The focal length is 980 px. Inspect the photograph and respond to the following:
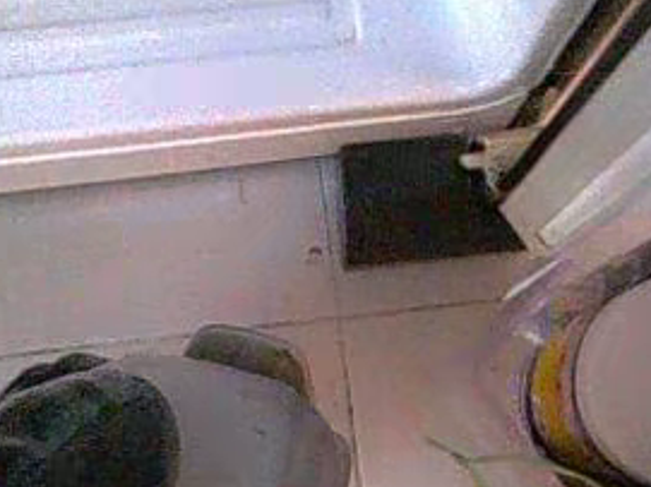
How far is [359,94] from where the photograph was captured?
48.3cm

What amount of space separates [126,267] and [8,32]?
0.151 meters

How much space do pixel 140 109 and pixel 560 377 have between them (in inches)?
9.36

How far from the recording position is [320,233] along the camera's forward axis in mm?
584

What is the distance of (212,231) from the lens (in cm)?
58.4

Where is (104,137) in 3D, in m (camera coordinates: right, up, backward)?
(-0.105, 0.049, -0.484)

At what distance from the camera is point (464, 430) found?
0.568 meters

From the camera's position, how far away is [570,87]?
37.2 centimetres

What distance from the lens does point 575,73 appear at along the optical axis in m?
0.394

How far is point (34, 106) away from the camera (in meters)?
0.482

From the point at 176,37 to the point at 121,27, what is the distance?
0.026 metres

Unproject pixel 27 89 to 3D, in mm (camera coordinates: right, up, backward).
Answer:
(-141, 71, -483)

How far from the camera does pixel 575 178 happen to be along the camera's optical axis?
344 mm

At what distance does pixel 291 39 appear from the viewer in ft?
1.600

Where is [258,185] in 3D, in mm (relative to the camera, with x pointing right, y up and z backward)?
(-39, 33, -586)
